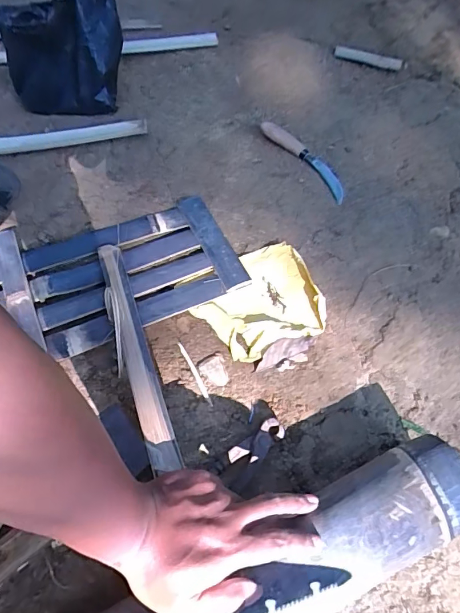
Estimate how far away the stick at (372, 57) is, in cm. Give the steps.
Edge pixels: (333, 50), (402, 67)
Physical span parallel to the image plane: about 14.9 cm
Span in pixels = sqrt((402 - 333)^2 + (67 - 50)^2) = 71 px
Focal length: about 430 px
Distance from the camera = focal length * physical span / span in pixels = 430 * 14.9 / 71 = 90.2 cm
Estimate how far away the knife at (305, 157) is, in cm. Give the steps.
Edge pixels: (263, 121), (344, 197)
Physical span parallel to the image plane: about 18.7 cm
Span in pixels = sqrt((344 - 263)^2 + (197 - 121)^2) = 111 px
Distance from the camera = focal length * physical span / span in pixels = 430 * 18.7 / 111 = 72.4 cm
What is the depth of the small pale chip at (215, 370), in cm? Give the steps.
Edge pixels: (209, 356), (222, 387)
Physical span parallel to the image plane: about 4.2 cm
Span in pixels = sqrt((222 - 209)^2 + (387 - 356)^2) = 34 px
Distance from the camera = focal length * physical span / span in pixels = 430 * 4.2 / 34 = 53.1 cm
